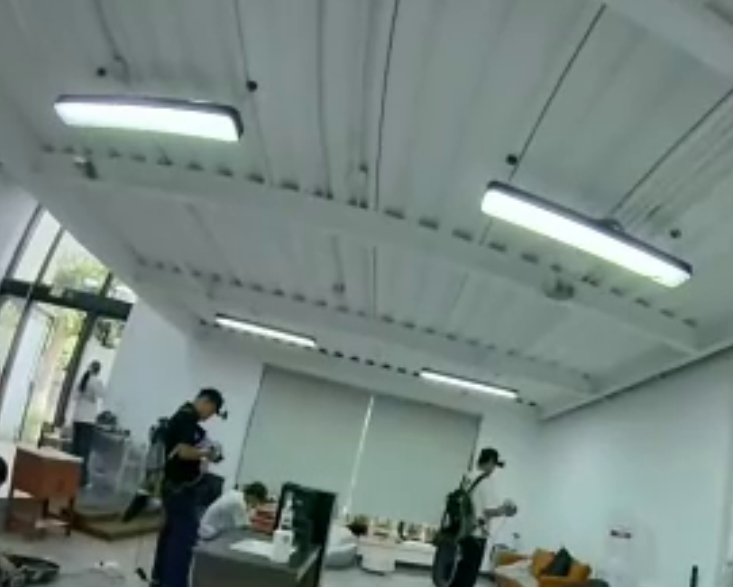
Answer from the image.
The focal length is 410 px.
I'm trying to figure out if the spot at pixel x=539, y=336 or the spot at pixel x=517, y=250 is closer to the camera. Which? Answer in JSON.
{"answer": "spot at pixel x=517, y=250"}
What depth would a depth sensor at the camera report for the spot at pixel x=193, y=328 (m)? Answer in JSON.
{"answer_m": 5.7}
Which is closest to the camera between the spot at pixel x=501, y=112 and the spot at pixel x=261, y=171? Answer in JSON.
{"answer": "spot at pixel x=501, y=112"}
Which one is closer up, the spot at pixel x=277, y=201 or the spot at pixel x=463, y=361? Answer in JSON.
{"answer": "spot at pixel x=277, y=201"}
